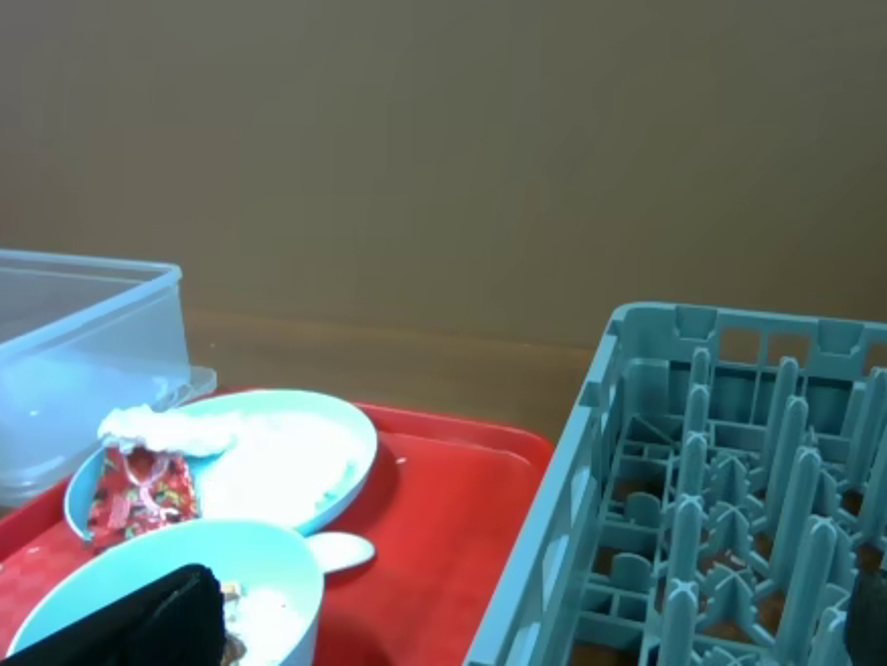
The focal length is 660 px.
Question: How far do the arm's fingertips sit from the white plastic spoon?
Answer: 29.4 cm.

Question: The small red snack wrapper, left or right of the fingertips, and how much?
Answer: Left 22.6 cm.

